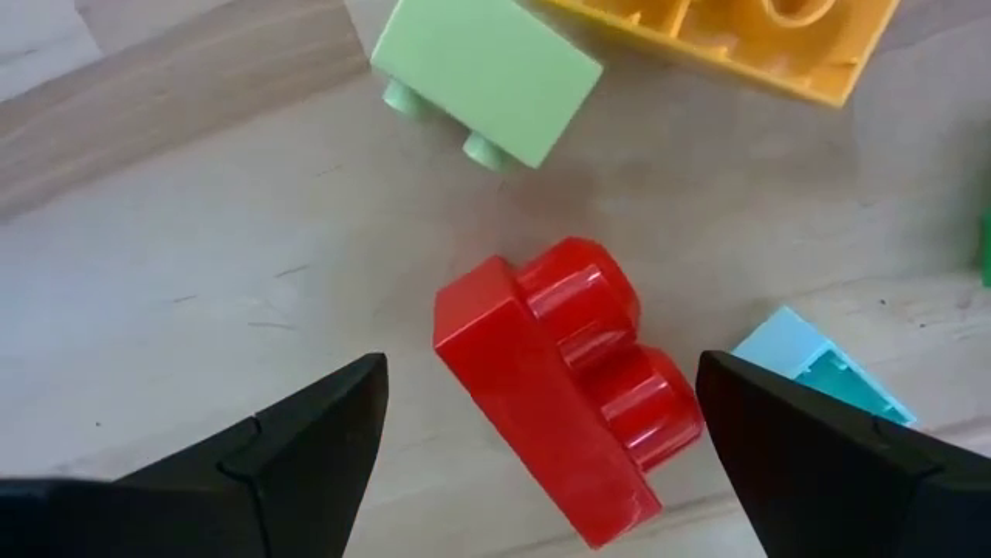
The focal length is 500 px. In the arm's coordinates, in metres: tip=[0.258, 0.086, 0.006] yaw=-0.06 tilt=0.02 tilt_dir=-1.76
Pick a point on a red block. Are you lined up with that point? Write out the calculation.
Red block: at (561, 386)
Spot straight below the gripper: (546, 370)
Offset right in the image ≈ 0.003 m
Offset up in the image ≈ 0.003 m
Image right, in the arm's axes = (cos(yaw), sin(yaw)) = (cos(-0.06), sin(-0.06)) = (0.998, -0.060)
Image up, in the arm's axes = (-sin(yaw), cos(yaw)) = (0.060, 0.998)
Move = offset right * image right + offset up * image up = 0.003 * (0.998, -0.060) + 0.003 * (0.060, 0.998) = (0.003, 0.003) m
New position = tip + move = (0.258, 0.086) + (0.003, 0.003) = (0.261, 0.089) m
Length of the move = sqrt(0.003^2 + 0.003^2) = 0.004 m
Lined up (within 0.02 m)? 0.004 < 0.02, so yes
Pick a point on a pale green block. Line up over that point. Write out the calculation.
Pale green block: at (483, 70)
Spot straight below the gripper: (546, 370)
Offset right in the image ≈ -0.012 m
Offset up in the image ≈ 0.060 m
Image right, in the arm's axes = (cos(yaw), sin(yaw)) = (cos(-0.06), sin(-0.06)) = (0.998, -0.060)
Image up, in the arm's axes = (-sin(yaw), cos(yaw)) = (0.060, 0.998)
Move = offset right * image right + offset up * image up = -0.012 * (0.998, -0.060) + 0.060 * (0.060, 0.998) = (-0.008, 0.061) m
New position = tip + move = (0.258, 0.086) + (-0.008, 0.061) = (0.250, 0.147) m
Length of the move = sqrt((-0.008)^2 + 0.061^2) = 0.062 m
Lined up before moving (within 0.02 m)? 0.062 >= 0.02, so no
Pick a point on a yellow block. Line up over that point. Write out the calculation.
Yellow block: at (744, 36)
Spot straight below the gripper: (546, 370)
Offset right in the image ≈ 0.033 m
Offset up in the image ≈ 0.067 m
Image right, in the arm's axes = (cos(yaw), sin(yaw)) = (cos(-0.06), sin(-0.06)) = (0.998, -0.060)
Image up, in the arm's axes = (-sin(yaw), cos(yaw)) = (0.060, 0.998)
Move = offset right * image right + offset up * image up = 0.033 * (0.998, -0.060) + 0.067 * (0.060, 0.998) = (0.037, 0.065) m
New position = tip + move = (0.258, 0.086) + (0.037, 0.065) = (0.295, 0.151) m
Length of the move = sqrt(0.037^2 + 0.065^2) = 0.075 m
Lined up before moving (within 0.02 m)? 0.075 >= 0.02, so no
